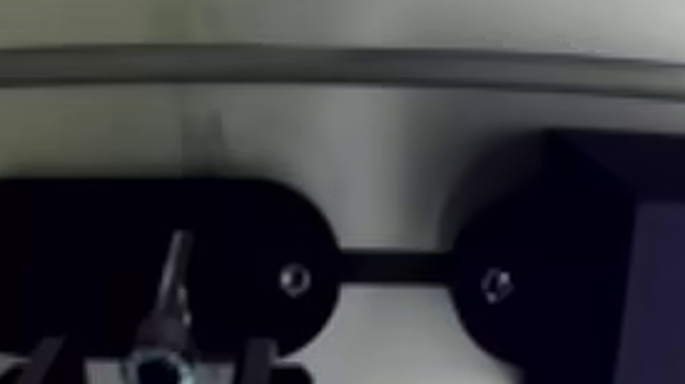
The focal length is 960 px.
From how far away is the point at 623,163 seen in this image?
0.195 metres

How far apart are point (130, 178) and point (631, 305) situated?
0.124 meters

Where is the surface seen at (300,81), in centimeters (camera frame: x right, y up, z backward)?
(-1.0, 2.7, -23.1)

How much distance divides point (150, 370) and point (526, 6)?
12.1 cm

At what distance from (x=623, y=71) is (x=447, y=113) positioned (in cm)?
4.7

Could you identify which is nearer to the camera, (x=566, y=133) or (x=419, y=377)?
(x=566, y=133)

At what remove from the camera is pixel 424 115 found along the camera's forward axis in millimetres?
231

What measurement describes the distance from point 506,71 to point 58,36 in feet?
0.362

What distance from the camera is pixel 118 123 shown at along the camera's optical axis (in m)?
0.230

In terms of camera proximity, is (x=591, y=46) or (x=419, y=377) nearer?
(x=591, y=46)

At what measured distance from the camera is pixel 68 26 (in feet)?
0.734

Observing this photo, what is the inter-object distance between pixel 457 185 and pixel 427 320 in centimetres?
3.6

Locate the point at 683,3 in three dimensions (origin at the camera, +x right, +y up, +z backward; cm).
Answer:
(8.4, 4.8, -22.3)

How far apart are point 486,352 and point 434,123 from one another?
58mm

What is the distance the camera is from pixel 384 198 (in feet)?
0.774

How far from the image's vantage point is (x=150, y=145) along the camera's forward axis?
232 mm

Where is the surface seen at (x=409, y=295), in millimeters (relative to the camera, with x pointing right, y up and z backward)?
(17, -26, -241)

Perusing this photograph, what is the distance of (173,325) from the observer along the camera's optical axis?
193 millimetres

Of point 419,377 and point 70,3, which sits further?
point 419,377

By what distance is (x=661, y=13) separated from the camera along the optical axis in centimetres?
22.4

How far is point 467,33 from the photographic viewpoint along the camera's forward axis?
225mm
